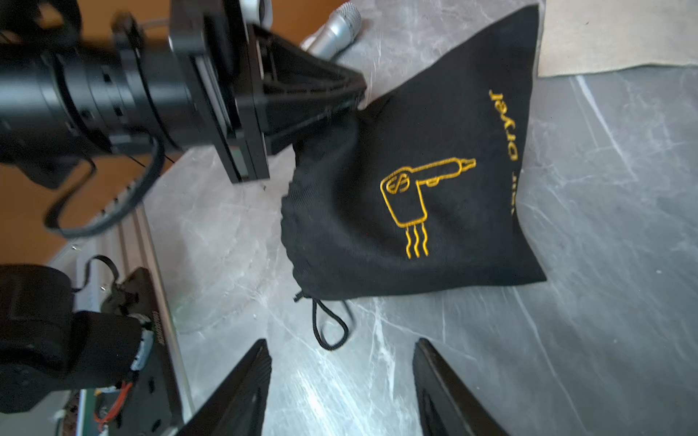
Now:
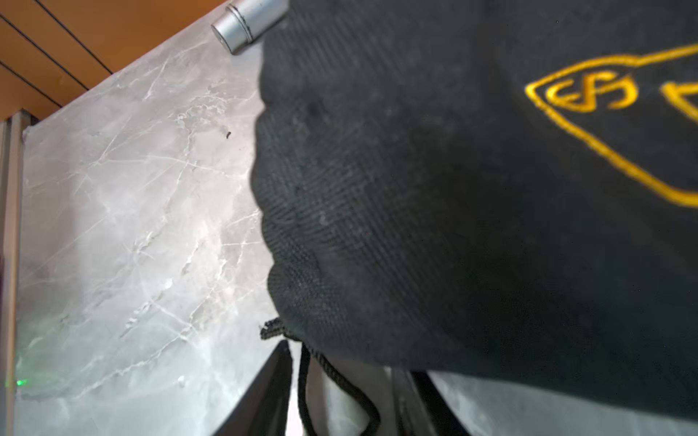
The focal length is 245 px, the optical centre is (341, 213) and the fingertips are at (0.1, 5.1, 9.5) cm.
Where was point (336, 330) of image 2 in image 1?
[319, 285]
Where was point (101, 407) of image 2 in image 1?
[219, 333]
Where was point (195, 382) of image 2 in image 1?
[261, 316]
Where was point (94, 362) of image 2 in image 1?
[211, 314]
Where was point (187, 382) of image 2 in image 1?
[257, 317]
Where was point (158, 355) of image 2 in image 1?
[242, 307]
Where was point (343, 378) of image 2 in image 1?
[328, 310]
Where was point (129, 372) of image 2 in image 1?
[229, 316]
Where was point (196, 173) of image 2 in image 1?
[249, 213]
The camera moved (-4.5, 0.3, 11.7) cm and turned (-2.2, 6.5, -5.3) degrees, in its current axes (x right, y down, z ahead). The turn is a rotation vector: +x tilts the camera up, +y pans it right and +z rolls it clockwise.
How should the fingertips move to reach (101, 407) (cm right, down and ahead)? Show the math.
Same point in image 1: (219, 333)
Lens distortion: small
With the camera's turn undone = (219, 333) rotated by (2.2, -6.5, 5.3) degrees = (174, 316)
Disparity in y = 316 - 407 = -91 px
Pixels from centre = 316 - 213 = 103 px
Depth = (focal length × move down - pixels from centre × move ahead) / disparity = (245 × 0.3 - 103 × 11.7) / (-91) = (73.5 - 1205.1) / (-91) = -1131.6 / (-91) = 12.4 cm
Right of the camera ≈ -12.1 cm
Down from the camera ≈ 9.2 cm
From the fingertips = (right, down, depth) - fingertips = (-12.1, 9.2, 12.4) - (0.1, 5.1, 9.5) = (-12.2, 4.1, 2.9) cm
Between the fingers? no
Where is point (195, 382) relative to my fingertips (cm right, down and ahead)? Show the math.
Same point in image 1: (261, 316)
Lens distortion: small
With the camera's turn undone = (261, 316) rotated by (2.2, -6.5, 5.3) degrees = (221, 300)
Disparity in y = 300 - 382 = -82 px
Pixels from centre = 300 - 213 = 87 px
Depth = (focal length × move down - pixels from centre × move ahead) / disparity = (245 × 0.3 - 87 × 11.7) / (-82) = (73.5 - 1017.9) / (-82) = -944.4 / (-82) = 11.5 cm
Right of the camera ≈ -6.9 cm
Down from the camera ≈ 7.5 cm
From the fingertips = (right, down, depth) - fingertips = (-6.9, 7.5, 11.5) - (0.1, 5.1, 9.5) = (-7.0, 2.4, 2.0) cm
Between the fingers? no
